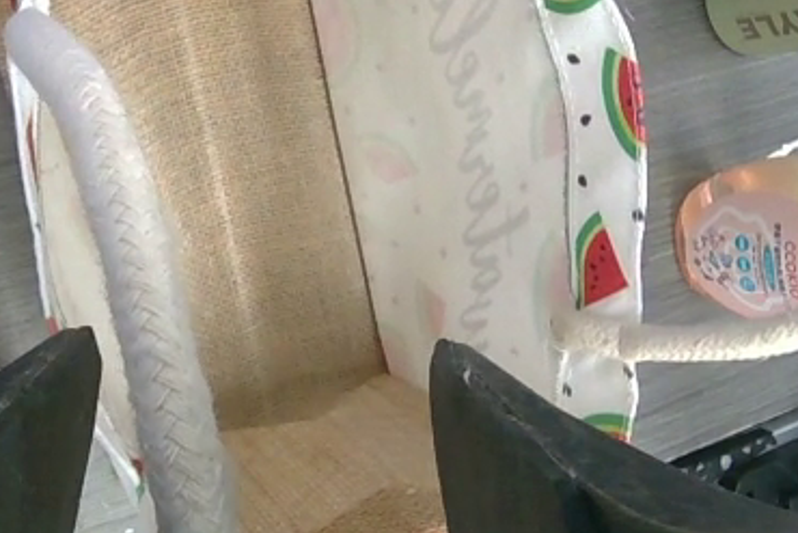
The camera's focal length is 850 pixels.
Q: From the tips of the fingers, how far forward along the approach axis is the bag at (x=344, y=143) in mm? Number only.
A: 185
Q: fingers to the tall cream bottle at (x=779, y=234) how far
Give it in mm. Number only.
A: 325
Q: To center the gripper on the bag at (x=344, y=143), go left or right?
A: right
